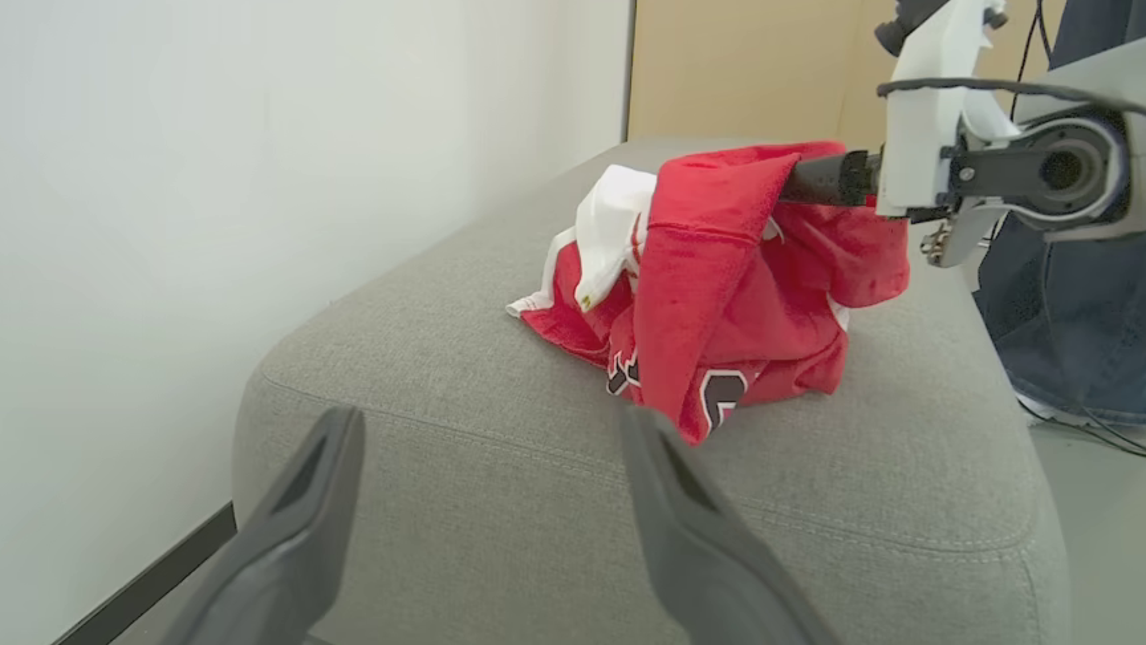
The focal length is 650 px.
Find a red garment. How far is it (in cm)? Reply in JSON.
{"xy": [714, 335], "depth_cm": 31.1}
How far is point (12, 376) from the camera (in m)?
0.528
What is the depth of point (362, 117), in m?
0.867
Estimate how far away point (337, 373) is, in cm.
45.2
